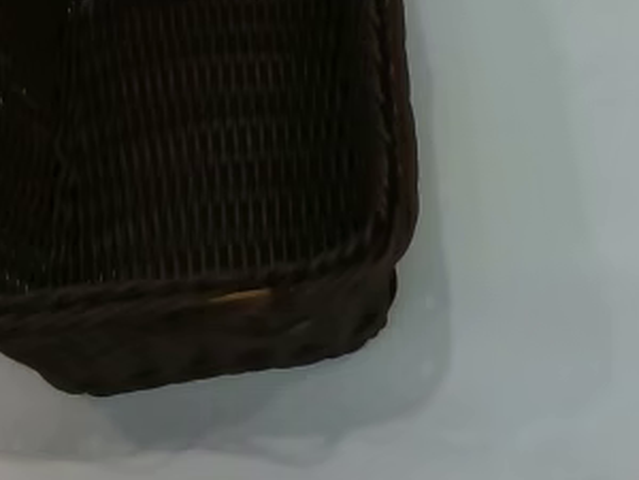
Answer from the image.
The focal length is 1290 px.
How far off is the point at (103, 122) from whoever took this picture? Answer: It's roughly 0.616m from the lens.
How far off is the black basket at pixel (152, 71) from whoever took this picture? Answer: It's roughly 0.630m from the lens.
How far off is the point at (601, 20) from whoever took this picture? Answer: It's roughly 0.620m from the lens.
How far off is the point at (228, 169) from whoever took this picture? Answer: It's roughly 0.593m from the lens.
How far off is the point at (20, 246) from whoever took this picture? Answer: It's roughly 0.553m from the lens.
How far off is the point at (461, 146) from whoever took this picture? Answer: It's roughly 0.588m from the lens.
